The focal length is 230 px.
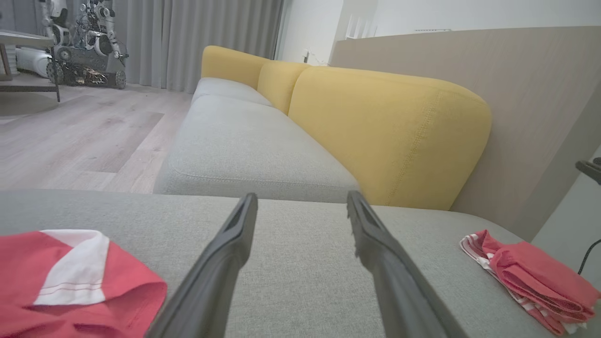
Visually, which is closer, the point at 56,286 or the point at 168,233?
the point at 56,286

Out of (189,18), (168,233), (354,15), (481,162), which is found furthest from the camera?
(189,18)

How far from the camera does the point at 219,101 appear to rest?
120.4cm

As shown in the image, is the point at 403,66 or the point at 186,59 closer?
the point at 403,66

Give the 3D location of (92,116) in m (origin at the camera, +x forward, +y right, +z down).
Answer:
(1.566, -1.482, -0.446)

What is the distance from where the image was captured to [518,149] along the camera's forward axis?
2.132ft

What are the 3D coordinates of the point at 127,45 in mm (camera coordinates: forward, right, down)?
(2760, -2180, -1680)

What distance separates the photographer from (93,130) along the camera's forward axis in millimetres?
1366

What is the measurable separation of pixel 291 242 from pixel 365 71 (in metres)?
0.874

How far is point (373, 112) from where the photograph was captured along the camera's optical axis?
0.759 m

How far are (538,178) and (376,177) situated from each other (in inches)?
16.88

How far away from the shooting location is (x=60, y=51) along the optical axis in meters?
2.093

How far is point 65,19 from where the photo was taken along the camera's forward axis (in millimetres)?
2286

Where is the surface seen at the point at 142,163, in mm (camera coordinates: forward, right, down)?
(1155, -814, -81)

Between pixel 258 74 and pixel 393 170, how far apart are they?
7.628ft

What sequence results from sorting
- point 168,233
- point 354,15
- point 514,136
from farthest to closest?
1. point 354,15
2. point 514,136
3. point 168,233

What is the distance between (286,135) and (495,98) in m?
0.705

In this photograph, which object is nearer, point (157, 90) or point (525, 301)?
point (525, 301)

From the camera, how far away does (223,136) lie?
0.698 metres

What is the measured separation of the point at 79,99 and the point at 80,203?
2.337 m

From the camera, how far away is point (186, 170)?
52.6cm

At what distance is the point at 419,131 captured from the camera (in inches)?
24.25

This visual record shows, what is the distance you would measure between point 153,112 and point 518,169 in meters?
2.421
